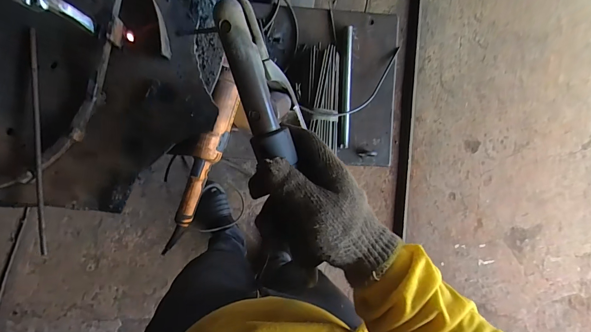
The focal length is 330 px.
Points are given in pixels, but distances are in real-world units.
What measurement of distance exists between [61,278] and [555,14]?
210.2 centimetres

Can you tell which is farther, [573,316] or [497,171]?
[573,316]

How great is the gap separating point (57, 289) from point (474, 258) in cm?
152.3

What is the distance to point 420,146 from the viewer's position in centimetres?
125.5

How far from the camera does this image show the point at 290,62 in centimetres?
68.6

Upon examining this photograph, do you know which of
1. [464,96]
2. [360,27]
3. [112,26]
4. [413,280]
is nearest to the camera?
[413,280]

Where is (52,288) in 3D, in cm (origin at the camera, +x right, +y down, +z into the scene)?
(-81.0, 40.8, 111.6)

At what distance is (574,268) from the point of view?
1496 mm

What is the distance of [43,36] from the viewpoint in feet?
1.118

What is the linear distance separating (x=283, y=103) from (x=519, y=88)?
143.0cm

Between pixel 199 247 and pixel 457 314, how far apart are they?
1.017 m

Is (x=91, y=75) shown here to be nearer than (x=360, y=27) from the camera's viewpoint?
Yes

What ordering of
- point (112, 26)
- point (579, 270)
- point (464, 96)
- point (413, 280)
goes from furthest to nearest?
point (579, 270) → point (464, 96) → point (112, 26) → point (413, 280)

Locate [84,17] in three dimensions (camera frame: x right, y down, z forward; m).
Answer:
(-0.193, -0.136, 0.306)

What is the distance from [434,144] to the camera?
1.264 m

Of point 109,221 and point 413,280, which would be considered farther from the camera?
point 109,221

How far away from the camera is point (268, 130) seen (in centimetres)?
28.2

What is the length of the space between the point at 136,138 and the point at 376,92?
48.2 centimetres

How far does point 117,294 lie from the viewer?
114.0 centimetres

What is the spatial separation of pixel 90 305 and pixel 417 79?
1387 millimetres

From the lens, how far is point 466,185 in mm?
1311

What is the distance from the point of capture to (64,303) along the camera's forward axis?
1122mm

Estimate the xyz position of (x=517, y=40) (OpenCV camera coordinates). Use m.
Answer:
(0.889, -0.502, 1.337)
